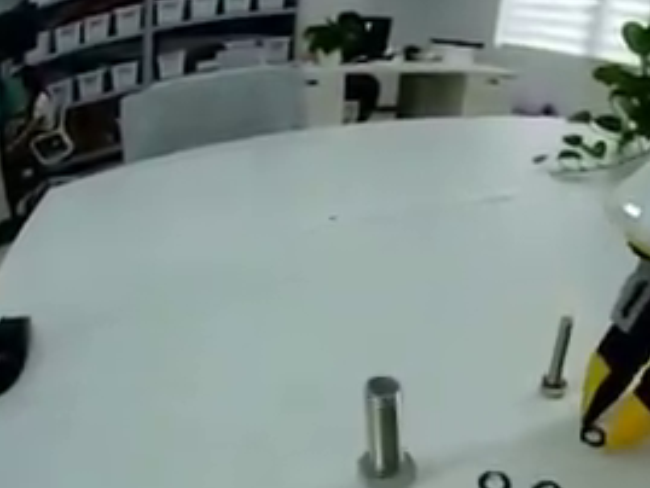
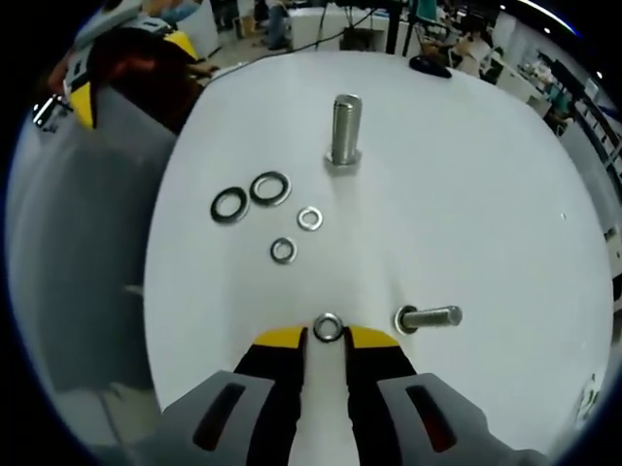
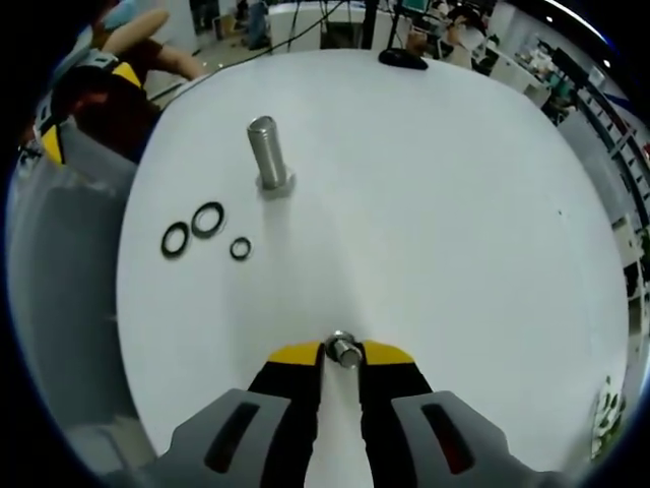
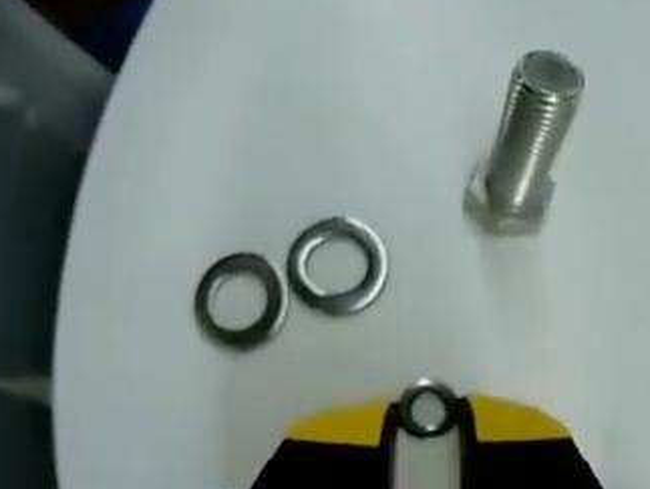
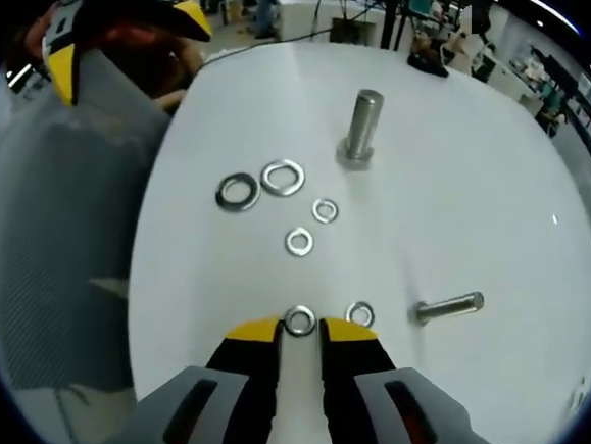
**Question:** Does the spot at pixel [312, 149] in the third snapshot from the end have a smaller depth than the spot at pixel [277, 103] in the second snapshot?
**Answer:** Yes.

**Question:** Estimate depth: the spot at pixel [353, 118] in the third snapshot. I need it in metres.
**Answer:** 0.21 metres.

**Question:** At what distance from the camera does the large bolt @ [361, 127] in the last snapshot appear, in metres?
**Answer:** 0.14 metres.

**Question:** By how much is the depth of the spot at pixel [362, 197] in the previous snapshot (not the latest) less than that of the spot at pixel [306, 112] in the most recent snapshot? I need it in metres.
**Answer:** 0.06 metres.

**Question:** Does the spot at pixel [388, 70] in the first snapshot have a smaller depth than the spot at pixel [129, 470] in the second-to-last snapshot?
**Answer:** No.

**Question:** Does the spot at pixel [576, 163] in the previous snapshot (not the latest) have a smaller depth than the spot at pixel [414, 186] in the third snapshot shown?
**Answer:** Yes.

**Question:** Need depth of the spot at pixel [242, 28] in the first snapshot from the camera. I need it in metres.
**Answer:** 4.18 metres.

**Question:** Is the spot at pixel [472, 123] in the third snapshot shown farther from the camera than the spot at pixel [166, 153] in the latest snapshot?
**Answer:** Yes.

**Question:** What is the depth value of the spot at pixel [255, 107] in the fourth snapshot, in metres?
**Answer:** 0.19 metres.

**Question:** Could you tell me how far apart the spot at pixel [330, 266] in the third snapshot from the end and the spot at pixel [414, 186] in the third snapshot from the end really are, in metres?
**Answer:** 0.11 metres.

